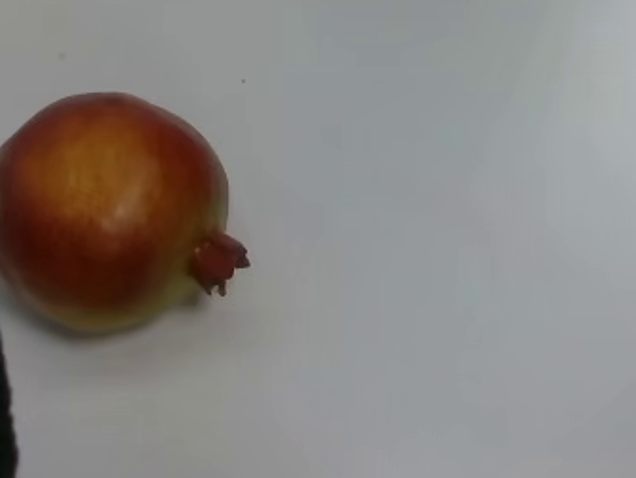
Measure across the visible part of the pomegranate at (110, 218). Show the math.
Physical size ~ 7.4 cm
Edge pixels: (70, 97), (144, 319)
Size in the image = sqrt((144 - 70)**2 + (319 - 97)**2) = 234 px
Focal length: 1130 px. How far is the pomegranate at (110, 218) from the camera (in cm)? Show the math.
Distance = focal length * physical size / size in the image = 1130 * 7.4 / 234 = 35.7 cm
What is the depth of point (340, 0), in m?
0.476
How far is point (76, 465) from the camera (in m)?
0.353
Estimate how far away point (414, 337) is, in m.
0.375
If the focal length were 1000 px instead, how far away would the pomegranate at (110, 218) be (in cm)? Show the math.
Distance = focal length * physical size / size in the image = 1000 * 7.4 / 234 = 31.6 cm
